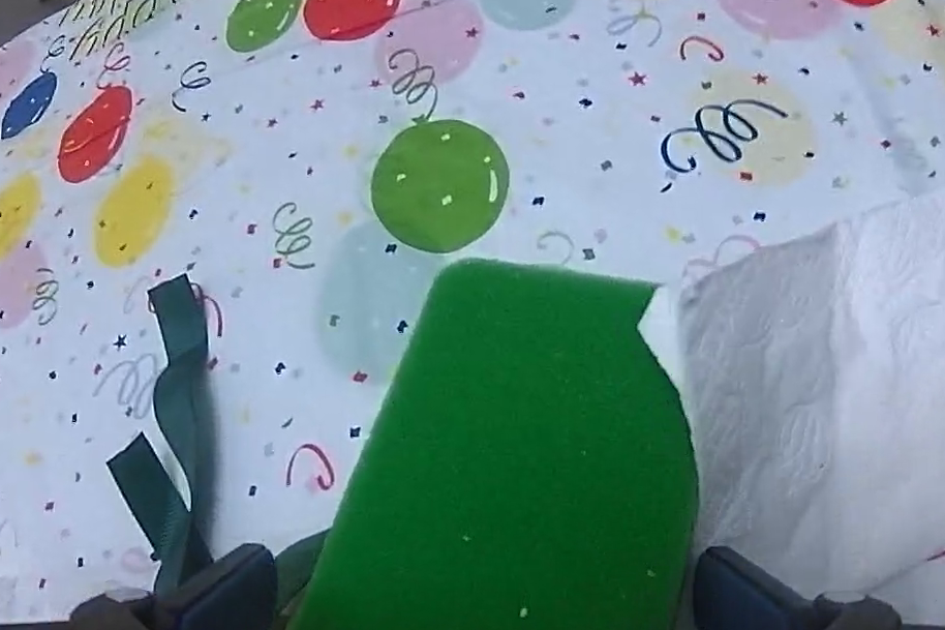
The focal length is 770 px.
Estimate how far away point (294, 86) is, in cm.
25.9
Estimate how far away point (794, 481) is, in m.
0.164
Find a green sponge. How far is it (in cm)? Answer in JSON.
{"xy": [491, 599], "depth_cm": 13.2}
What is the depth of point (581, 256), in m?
0.206
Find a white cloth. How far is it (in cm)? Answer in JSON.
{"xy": [881, 388], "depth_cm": 17.0}
